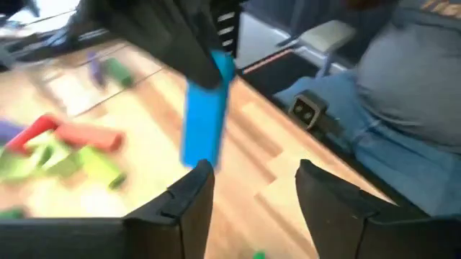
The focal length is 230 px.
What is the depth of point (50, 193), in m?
0.289
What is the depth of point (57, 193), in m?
0.290
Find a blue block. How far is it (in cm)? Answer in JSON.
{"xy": [205, 101], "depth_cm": 14.2}
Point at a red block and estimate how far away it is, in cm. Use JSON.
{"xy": [81, 135], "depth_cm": 33.0}
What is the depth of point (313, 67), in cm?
188.0
